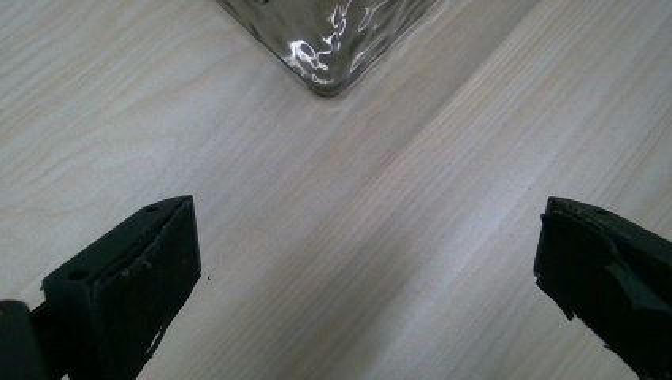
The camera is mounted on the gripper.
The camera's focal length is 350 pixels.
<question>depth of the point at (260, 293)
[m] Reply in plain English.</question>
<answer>In camera coordinates, the point at (260, 293) has a depth of 0.137 m.</answer>
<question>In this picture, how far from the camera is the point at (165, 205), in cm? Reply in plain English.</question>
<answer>The distance between the lens and the point at (165, 205) is 8.3 cm.</answer>
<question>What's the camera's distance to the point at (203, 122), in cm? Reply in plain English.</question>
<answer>The distance between the lens and the point at (203, 122) is 14.7 cm.</answer>
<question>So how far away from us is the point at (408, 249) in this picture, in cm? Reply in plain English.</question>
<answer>The depth of the point at (408, 249) is 14.4 cm.</answer>
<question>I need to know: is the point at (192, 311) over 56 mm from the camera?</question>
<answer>Yep.</answer>
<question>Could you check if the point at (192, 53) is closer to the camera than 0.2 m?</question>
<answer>Yep.</answer>
